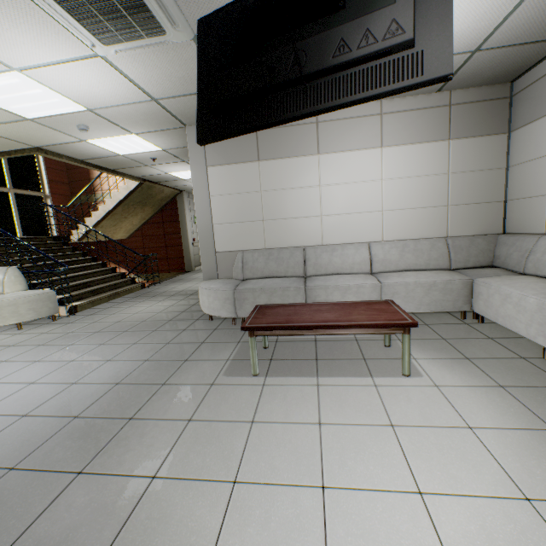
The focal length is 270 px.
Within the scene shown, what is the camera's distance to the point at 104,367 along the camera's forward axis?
3.15m

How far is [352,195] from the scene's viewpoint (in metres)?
4.54

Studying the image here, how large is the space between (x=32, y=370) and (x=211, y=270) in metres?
2.76

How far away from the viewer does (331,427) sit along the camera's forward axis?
1938 mm

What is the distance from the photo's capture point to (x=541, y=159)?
11.7 feet

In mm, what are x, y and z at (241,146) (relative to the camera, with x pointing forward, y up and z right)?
(4648, 2157, -545)

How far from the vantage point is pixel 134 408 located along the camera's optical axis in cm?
234

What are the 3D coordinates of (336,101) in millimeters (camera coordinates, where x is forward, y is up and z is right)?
(1461, 920, 340)

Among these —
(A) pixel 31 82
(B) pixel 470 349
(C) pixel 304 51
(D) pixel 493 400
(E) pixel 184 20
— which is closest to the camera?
(C) pixel 304 51

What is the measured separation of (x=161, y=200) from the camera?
34.3 ft

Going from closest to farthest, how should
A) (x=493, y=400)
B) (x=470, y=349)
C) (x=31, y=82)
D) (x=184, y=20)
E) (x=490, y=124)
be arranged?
(x=493, y=400) < (x=184, y=20) < (x=470, y=349) < (x=31, y=82) < (x=490, y=124)

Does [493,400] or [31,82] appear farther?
[31,82]

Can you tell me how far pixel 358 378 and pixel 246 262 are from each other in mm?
2781

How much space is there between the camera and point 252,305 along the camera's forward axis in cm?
412

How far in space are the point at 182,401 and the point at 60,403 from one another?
1.14 meters

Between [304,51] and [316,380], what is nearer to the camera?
[304,51]

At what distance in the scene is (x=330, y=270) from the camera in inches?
177

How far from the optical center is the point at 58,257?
7367mm

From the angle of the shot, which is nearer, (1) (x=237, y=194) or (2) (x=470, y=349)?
(2) (x=470, y=349)

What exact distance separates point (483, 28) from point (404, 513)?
4223mm

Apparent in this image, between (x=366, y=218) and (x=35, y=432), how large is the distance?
4.71 meters

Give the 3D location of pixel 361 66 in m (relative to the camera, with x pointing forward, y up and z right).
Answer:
(1.41, 1.06, 0.45)

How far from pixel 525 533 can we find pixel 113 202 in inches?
401
